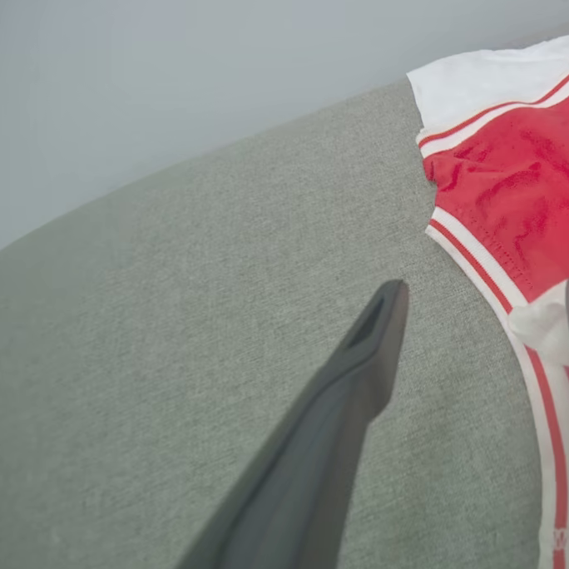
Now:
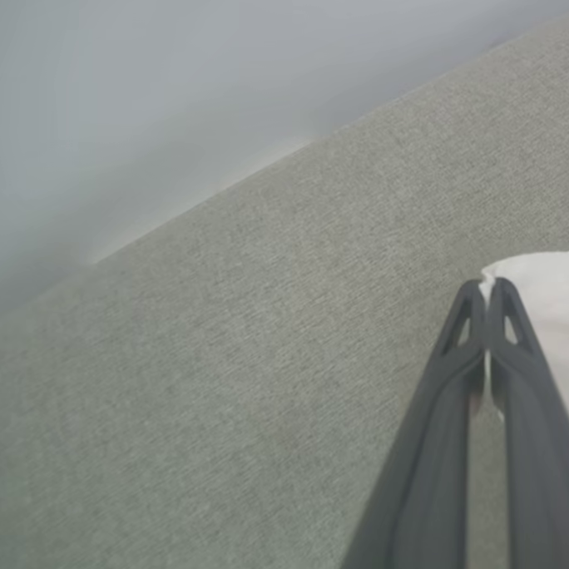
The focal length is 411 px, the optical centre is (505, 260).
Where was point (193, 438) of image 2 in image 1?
[277, 192]
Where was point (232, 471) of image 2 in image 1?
[295, 208]
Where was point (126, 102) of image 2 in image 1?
[302, 62]
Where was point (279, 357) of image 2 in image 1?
[350, 153]
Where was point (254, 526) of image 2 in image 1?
[296, 237]
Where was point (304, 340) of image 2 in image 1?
[370, 145]
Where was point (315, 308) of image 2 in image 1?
[383, 130]
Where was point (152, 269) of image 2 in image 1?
[287, 120]
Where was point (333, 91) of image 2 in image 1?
hidden
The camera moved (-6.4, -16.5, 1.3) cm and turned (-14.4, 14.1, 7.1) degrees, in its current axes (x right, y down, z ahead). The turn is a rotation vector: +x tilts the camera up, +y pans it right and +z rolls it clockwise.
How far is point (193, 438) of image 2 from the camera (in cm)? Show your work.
Same point in image 1: (277, 192)
Lens distortion: too large to triangulate
Depth by eye: about 18.8 cm
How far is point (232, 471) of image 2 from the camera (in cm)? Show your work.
Same point in image 1: (295, 208)
Lens distortion: too large to triangulate
Depth by eye: about 18.2 cm
